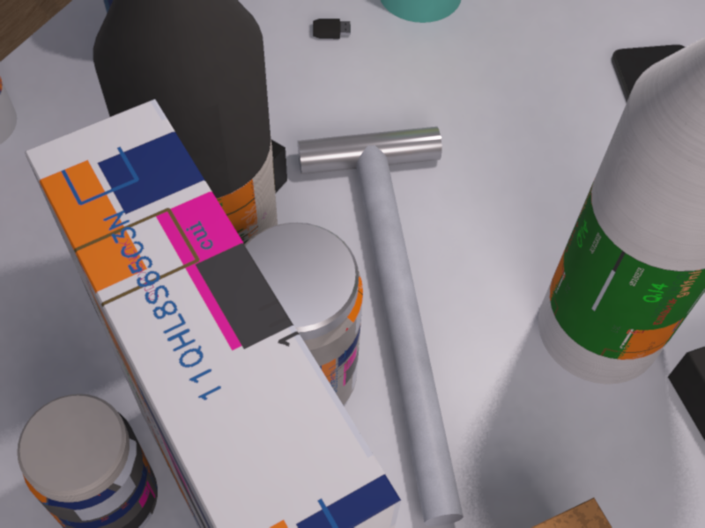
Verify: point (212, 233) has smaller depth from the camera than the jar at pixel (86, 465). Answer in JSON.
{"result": true}
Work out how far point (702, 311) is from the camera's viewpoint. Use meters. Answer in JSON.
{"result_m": 0.674}
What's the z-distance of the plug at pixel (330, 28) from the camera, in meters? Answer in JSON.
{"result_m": 0.798}
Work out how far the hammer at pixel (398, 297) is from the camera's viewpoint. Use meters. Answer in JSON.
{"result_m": 0.645}
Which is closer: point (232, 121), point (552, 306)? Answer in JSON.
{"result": "point (232, 121)"}
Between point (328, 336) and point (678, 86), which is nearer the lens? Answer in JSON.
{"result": "point (678, 86)"}
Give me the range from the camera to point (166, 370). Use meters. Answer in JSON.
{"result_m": 0.329}
